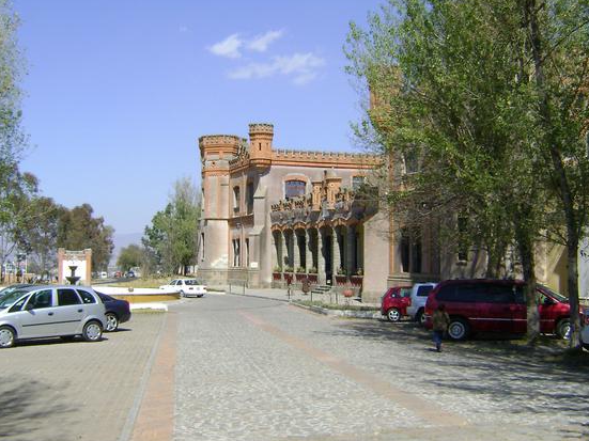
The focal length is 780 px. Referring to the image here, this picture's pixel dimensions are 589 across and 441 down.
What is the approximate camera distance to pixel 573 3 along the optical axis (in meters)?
17.2

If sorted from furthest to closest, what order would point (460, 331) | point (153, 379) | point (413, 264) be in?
point (413, 264)
point (460, 331)
point (153, 379)

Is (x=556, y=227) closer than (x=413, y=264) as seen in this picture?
Yes

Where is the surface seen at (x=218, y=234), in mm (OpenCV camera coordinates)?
(-7149, 1306, 73035)

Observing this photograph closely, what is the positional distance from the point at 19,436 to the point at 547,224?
1357 cm

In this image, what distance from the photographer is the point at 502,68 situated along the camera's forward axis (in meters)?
18.5

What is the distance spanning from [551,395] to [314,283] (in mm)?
43016

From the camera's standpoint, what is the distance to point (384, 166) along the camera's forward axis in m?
26.7

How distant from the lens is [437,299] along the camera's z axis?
2142 cm

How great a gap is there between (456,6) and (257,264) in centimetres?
4745

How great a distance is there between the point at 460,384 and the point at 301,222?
145ft

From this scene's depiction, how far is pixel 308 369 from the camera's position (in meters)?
15.0

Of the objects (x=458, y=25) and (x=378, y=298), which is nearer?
(x=458, y=25)

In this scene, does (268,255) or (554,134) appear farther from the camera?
(268,255)

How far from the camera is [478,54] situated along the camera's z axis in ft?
61.4

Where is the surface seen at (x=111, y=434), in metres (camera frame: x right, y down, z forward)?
(-2.27, 2.66, 9.66)

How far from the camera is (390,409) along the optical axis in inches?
422

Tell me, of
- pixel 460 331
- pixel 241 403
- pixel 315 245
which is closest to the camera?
pixel 241 403

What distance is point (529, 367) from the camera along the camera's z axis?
15.6 m

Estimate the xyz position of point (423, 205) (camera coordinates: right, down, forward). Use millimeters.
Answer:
(4137, -480, 24830)

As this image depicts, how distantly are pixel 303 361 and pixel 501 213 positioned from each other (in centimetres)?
603

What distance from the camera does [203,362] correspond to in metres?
16.5

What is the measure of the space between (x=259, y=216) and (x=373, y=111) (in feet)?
135
